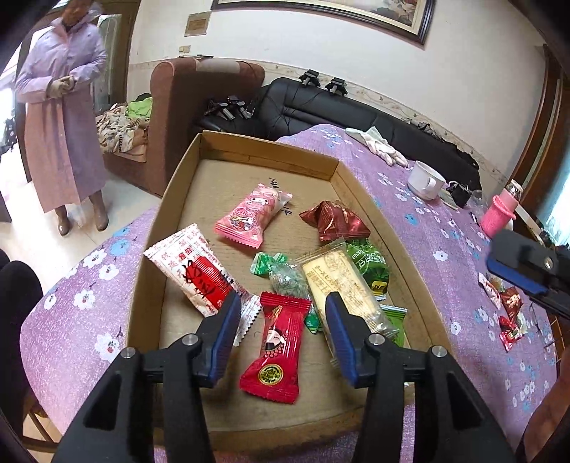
Question: Compute the depth of the black sofa at (321, 107) in camera coordinates. Use cm. Answer in a sentence.
Answer: Seen from the camera, the black sofa at (321, 107) lies at a depth of 130.9 cm.

Question: The dark red packet at (333, 221) to the pink packet at (251, 216), how far? Use cm. Answer in a sentence.
Answer: distance from the dark red packet at (333, 221) to the pink packet at (251, 216) is roughly 7.2 cm

Question: How far away from the viewer does the yellow biscuit bar at (342, 281) sit? Use cm. Answer in a sentence.
Answer: The depth of the yellow biscuit bar at (342, 281) is 14.6 cm.

Question: how far apart the shallow cardboard box at (171, 199) and the yellow biscuit bar at (342, 281)
Use cm. Answer in a sentence.
Answer: The shallow cardboard box at (171, 199) and the yellow biscuit bar at (342, 281) are 14.6 cm apart.

Question: Could you check which is nearer to the camera, point (318, 120) or the shallow cardboard box at (171, 199)? Answer in a sentence.
Answer: In this photo, of point (318, 120) and the shallow cardboard box at (171, 199), the one closer to the camera is the shallow cardboard box at (171, 199).

Question: Tell me the distance from the viewpoint to the white-and-red packet at (194, 272). Use cm. Answer in a sentence.
Answer: The estimated depth of the white-and-red packet at (194, 272) from the camera is 11.6 cm.

